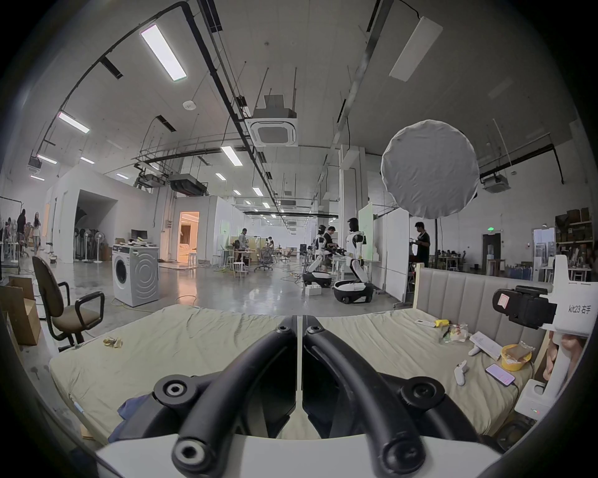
<question>distance camera the surface at (x=218, y=227)
Reply in plain English.</question>
<answer>The z-distance from the camera to the surface at (x=218, y=227) is 6.9m.</answer>
<question>Which has the larger depth value, the surface at (x=427, y=300) or the surface at (x=383, y=192)? Reply in plain English.</question>
<answer>Between the surface at (x=427, y=300) and the surface at (x=383, y=192), the greater distance from the camera belongs to the surface at (x=383, y=192).</answer>
<question>Which is nearer to the camera, would you say: the surface at (x=320, y=96) or the surface at (x=419, y=272)? Reply in plain English.</question>
<answer>Comparing the surface at (x=320, y=96) and the surface at (x=419, y=272), the smaller distance from the camera belongs to the surface at (x=419, y=272).</answer>
<question>Which is the more faraway one, the surface at (x=306, y=187) or the surface at (x=310, y=145)? Reply in plain English.</question>
<answer>When the surface at (x=306, y=187) and the surface at (x=310, y=145) are compared by camera distance, the farther is the surface at (x=306, y=187).</answer>
<question>How much is the distance from the surface at (x=218, y=227) to the surface at (x=427, y=300)? Reply in plain English.</question>
<answer>The 3D distance between the surface at (x=218, y=227) and the surface at (x=427, y=300) comes to 7.3m.</answer>
